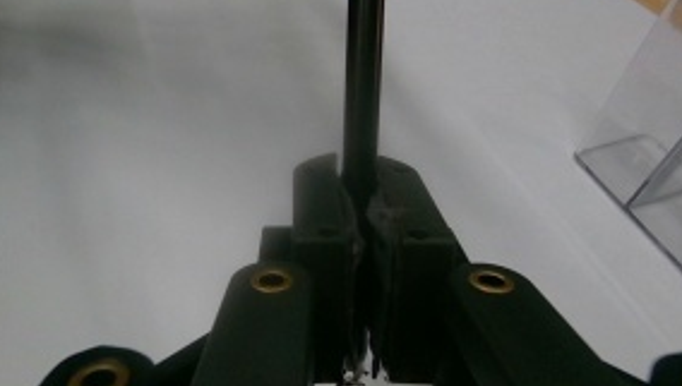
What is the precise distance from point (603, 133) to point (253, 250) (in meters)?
0.190

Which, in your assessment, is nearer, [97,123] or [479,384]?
[479,384]

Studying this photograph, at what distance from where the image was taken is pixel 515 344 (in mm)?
64

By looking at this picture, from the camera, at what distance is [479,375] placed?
6.5 cm

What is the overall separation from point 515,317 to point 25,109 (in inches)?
12.07

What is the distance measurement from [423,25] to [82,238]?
0.887ft

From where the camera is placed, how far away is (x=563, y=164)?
11.77 inches

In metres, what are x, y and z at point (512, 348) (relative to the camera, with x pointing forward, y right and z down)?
(0.063, 0.020, 0.018)

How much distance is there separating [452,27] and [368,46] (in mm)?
310

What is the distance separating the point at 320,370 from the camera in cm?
8.2

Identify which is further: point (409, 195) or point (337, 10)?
point (337, 10)

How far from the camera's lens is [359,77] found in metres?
0.094

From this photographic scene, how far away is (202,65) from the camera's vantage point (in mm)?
324

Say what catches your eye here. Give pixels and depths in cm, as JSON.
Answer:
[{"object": "stick", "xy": [366, 34], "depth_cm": 9.2}]

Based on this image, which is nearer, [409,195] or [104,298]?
[409,195]

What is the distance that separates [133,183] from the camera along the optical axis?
0.260 m

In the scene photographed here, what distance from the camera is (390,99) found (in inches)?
12.65

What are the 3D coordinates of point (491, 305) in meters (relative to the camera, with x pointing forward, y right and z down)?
(0.071, 0.020, 0.015)
